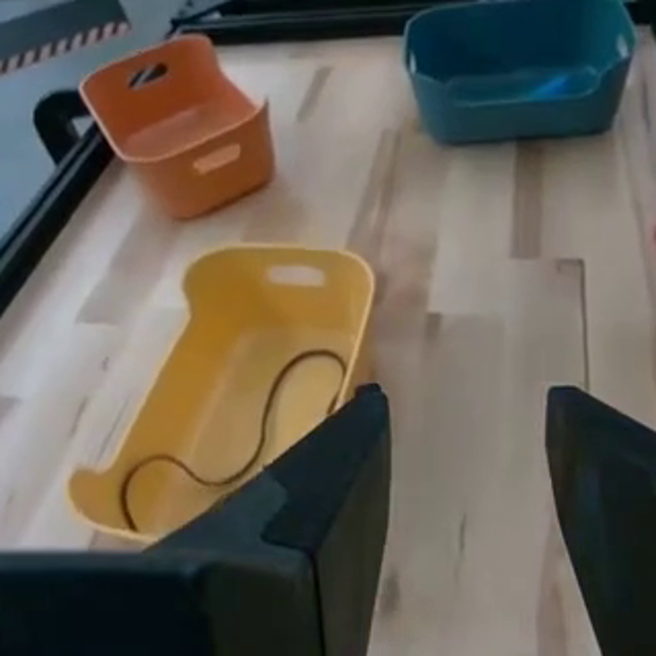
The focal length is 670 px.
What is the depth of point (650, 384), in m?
0.33
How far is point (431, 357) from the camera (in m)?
0.35
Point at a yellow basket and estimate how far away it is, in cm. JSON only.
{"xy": [277, 300], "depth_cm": 36.1}
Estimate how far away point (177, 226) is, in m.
0.46
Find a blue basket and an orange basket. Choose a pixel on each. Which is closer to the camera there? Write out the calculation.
Blue basket: at (519, 62), depth ~ 51.3 cm
Orange basket: at (220, 167), depth ~ 43.5 cm
Comparison: 43.5 < 51.3
Closer: orange basket
